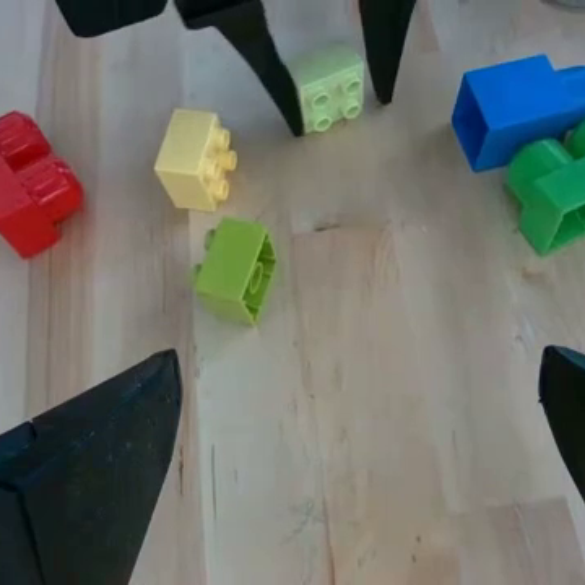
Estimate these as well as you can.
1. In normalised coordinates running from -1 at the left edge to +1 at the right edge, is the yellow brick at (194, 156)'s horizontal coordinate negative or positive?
negative
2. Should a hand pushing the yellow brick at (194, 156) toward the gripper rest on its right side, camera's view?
no
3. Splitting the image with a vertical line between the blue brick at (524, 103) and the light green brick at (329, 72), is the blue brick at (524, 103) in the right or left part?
right
